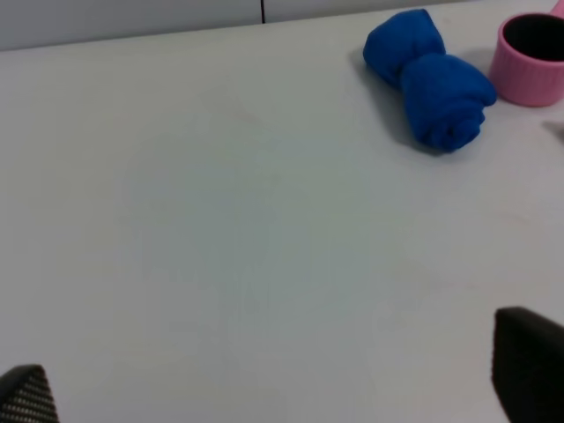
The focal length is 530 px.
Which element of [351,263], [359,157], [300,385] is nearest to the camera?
[300,385]

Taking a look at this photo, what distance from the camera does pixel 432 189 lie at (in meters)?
0.468

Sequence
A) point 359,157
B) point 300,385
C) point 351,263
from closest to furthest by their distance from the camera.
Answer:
point 300,385, point 351,263, point 359,157

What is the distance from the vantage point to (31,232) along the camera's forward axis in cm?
45.1

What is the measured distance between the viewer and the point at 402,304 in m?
0.396

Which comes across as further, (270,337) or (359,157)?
(359,157)

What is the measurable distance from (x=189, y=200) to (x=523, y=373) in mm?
388

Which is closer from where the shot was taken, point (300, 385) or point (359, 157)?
point (300, 385)

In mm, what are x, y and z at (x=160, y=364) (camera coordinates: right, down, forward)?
(-83, 107, 371)

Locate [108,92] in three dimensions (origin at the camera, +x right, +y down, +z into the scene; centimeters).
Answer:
(-18.2, -12.2, 57.2)

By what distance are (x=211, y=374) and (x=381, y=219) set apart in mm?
186

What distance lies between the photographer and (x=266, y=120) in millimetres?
536

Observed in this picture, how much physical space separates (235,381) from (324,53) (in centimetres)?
38.9

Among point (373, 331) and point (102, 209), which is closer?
point (373, 331)

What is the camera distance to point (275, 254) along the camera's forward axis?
1.407 feet

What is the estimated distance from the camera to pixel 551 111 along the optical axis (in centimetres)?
53.1

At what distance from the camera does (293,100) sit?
0.555 m

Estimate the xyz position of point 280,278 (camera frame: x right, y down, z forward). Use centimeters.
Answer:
(0.0, 5.4, 41.4)

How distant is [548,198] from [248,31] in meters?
0.381

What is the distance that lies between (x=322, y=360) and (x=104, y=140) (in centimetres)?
30.4

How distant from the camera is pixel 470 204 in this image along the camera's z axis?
456 mm

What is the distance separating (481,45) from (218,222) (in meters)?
0.372

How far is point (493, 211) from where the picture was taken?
45.0 cm
